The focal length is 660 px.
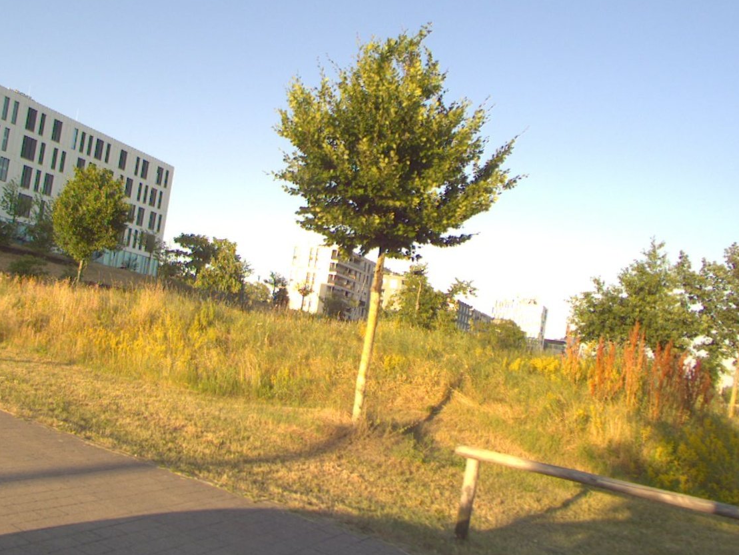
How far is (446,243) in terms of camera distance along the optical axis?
9.26 meters

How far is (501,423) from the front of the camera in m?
10.1

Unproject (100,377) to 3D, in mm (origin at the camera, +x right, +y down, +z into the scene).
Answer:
(-5092, 1816, 11851)

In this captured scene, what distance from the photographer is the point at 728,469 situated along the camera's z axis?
898cm

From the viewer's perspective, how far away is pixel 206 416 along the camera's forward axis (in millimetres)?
8949

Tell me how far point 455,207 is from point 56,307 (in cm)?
1055

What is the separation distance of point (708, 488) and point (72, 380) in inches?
376

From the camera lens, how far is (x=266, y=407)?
35.2ft

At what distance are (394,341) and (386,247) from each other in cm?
414

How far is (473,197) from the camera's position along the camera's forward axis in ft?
29.4

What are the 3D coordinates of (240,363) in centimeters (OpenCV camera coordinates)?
(-257, 165, 1278)

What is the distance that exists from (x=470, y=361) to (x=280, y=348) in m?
4.06

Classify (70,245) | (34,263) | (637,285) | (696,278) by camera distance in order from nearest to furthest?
1. (70,245)
2. (696,278)
3. (637,285)
4. (34,263)

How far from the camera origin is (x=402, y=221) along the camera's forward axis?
935cm

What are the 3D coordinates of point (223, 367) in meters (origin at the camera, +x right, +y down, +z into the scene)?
(-2.79, 1.66, 12.26)

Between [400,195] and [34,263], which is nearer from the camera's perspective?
[400,195]

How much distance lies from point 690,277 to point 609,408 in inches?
590

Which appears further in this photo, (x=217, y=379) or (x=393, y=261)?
(x=217, y=379)

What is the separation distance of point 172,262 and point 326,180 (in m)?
69.4

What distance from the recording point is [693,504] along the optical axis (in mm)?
8230

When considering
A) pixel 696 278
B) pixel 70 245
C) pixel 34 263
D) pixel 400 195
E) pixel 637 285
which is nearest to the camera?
pixel 400 195

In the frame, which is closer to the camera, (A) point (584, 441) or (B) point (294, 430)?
(B) point (294, 430)

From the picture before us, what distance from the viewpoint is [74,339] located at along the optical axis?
1392 cm
